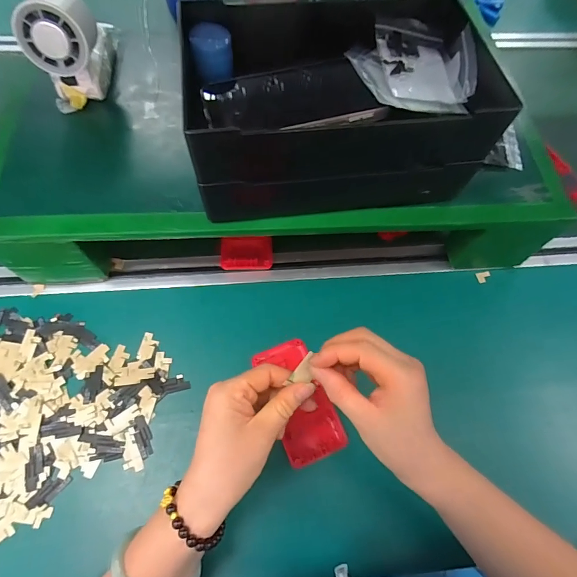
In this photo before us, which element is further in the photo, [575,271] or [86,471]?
[575,271]

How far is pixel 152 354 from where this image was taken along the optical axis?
15.77 inches

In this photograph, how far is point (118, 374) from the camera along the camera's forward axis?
0.388 meters

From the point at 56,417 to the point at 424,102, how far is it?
18.12 inches

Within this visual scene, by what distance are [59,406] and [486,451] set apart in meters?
1.118

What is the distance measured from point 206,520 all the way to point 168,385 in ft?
0.568

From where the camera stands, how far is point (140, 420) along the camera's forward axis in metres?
0.374

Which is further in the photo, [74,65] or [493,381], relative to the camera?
[493,381]

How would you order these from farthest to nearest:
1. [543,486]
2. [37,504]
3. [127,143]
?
1. [543,486]
2. [127,143]
3. [37,504]

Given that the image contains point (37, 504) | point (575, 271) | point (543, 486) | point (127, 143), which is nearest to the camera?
point (37, 504)

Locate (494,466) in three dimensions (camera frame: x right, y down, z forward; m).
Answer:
(0.596, 0.514, 1.051)

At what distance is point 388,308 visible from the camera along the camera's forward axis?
114.3 centimetres

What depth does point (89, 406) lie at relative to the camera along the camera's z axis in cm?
37.2

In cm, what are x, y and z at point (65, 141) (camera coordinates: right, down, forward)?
(-24.1, -15.9, 39.3)

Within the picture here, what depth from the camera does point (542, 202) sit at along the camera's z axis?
381 millimetres

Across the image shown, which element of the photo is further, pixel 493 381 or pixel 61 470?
pixel 493 381

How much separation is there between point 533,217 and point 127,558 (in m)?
0.463

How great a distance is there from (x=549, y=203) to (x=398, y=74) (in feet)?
0.690

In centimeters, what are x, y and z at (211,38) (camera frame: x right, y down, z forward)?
(-6.8, -22.2, 32.3)

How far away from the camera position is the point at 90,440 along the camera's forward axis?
36.3 cm

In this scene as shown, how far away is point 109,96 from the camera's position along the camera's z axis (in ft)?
1.364

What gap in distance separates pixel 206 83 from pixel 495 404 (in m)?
1.067

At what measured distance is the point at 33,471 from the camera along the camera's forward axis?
347 mm
